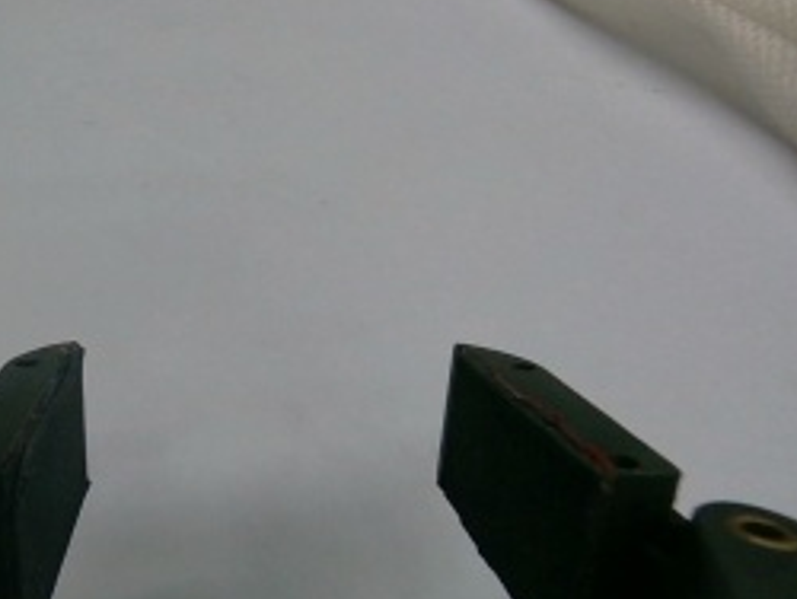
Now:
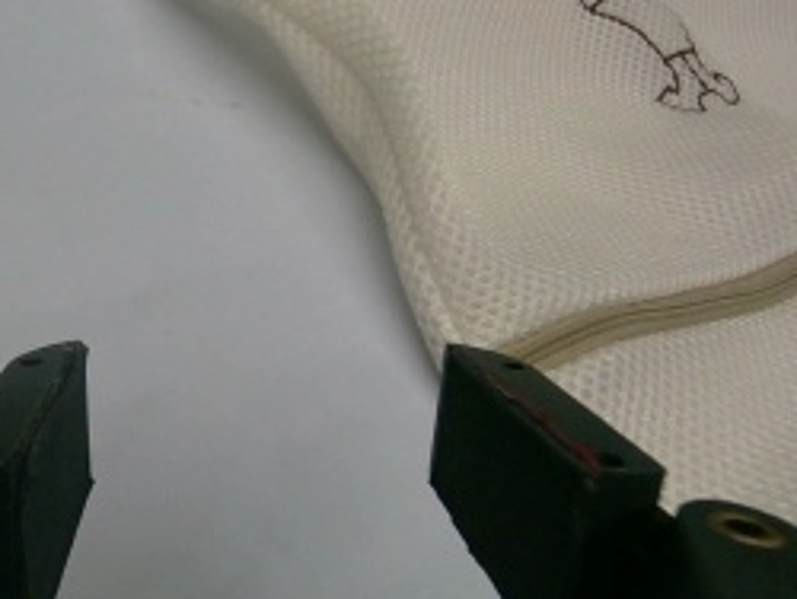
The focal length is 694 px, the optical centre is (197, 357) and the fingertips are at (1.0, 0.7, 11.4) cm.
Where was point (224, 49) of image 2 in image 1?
[635, 49]
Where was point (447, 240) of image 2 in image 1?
out of view
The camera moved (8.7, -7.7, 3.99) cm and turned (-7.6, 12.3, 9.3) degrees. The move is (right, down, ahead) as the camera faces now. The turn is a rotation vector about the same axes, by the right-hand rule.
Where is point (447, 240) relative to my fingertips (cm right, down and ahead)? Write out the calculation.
Match in image 1: out of view, so can't triangulate
Depth ~ 20.2 cm
Right of the camera = (x - centre x) * depth / focal length = (447 - 197) * 20.2 / 694 = 7.3 cm
Down from the camera = (y - centre y) * depth / focal length = (240 - 357) * 20.2 / 694 = -3.4 cm
From the fingertips = (right, down, depth) - fingertips = (7.3, -3.4, 20.2) - (1.0, 0.7, 11.4) = (6.3, -4.1, 8.8) cm
If I closed now, would that point be between the fingertips? no
